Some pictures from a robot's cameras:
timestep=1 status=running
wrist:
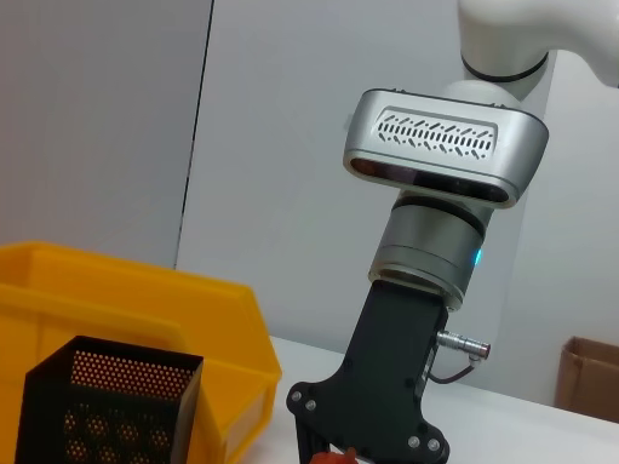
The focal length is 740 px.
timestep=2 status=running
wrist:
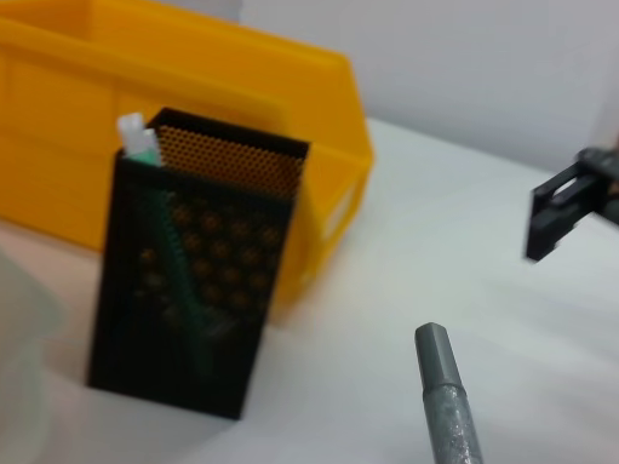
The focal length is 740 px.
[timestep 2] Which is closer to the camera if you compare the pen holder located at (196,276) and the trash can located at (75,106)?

The pen holder.

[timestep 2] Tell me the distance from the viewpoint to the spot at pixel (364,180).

48.2 cm.

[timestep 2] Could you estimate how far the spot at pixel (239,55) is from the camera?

48.1 cm.

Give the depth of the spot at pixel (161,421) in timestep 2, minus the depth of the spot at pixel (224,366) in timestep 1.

-22.9 cm.

